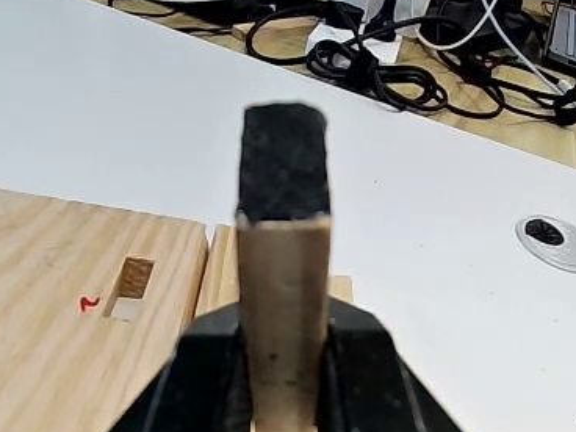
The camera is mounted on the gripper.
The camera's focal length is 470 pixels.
Operator: The point at 525,172 and the leg @ 285,268: which is further from the camera? Answer in JSON.
Robot: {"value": "point at 525,172"}
Operator: Report the depth value at the point at 562,22. (in meters) Answer in JSON.
Robot: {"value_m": 0.789}
Operator: When you look at this picture and think about how far things are from the camera, which would you say is nearer, the point at 282,111 or the point at 60,11? Answer in JSON.
Robot: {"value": "point at 282,111"}
Operator: the point at 407,374 vs the point at 43,381, which is further away
Answer in JSON.
Robot: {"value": "point at 43,381"}
Operator: I'd like the distance from the camera to the point at 273,327. (in meters) Answer in JSON.
Robot: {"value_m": 0.074}
